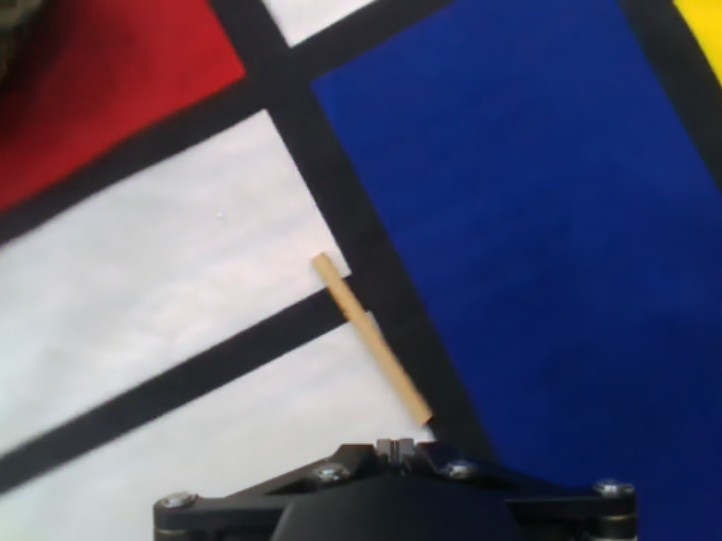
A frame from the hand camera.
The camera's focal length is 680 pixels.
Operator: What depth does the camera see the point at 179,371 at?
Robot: roughly 35.9 centimeters
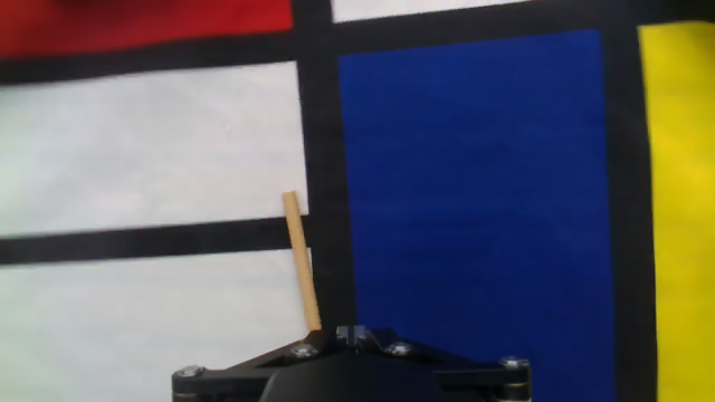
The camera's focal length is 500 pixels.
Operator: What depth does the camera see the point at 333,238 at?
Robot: roughly 32.3 centimeters
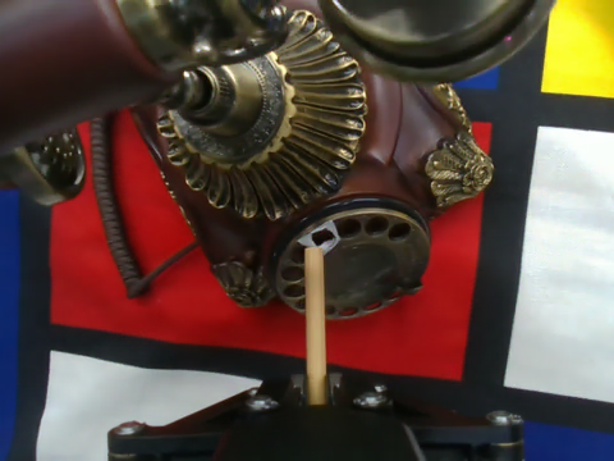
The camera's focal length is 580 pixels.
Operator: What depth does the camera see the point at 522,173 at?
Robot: roughly 35.5 centimeters
